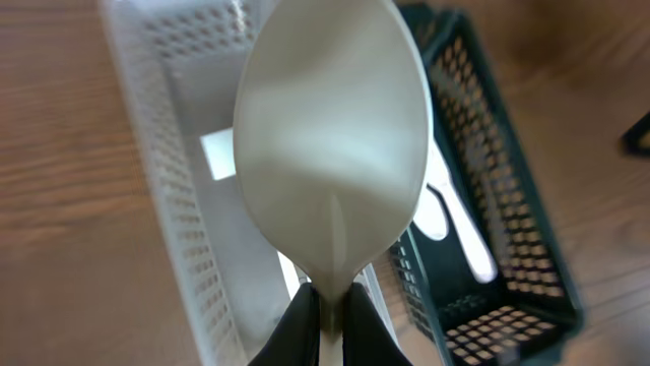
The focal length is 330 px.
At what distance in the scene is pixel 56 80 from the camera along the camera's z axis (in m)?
0.300

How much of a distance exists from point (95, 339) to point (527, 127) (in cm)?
47.8

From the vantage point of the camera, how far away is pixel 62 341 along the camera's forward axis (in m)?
0.271

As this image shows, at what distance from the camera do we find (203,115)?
0.315 meters

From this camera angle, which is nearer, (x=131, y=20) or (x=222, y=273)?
(x=131, y=20)

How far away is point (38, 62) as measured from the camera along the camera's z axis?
300mm

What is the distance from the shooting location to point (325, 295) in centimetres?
9.1

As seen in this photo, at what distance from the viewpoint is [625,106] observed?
0.404m

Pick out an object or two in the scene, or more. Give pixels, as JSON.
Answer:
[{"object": "white spoon", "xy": [330, 141]}]

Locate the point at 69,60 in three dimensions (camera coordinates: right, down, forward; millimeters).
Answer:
(-241, -115, 305)

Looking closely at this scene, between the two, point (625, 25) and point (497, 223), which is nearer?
point (497, 223)

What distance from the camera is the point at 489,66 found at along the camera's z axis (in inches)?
10.77

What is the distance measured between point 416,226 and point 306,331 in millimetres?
275

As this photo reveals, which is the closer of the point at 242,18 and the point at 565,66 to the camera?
the point at 242,18

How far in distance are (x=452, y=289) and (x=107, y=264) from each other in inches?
12.51

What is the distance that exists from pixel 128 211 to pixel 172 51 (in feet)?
0.498

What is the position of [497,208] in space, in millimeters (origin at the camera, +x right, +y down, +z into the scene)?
(157, 23, 305)

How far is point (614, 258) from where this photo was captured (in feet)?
1.210
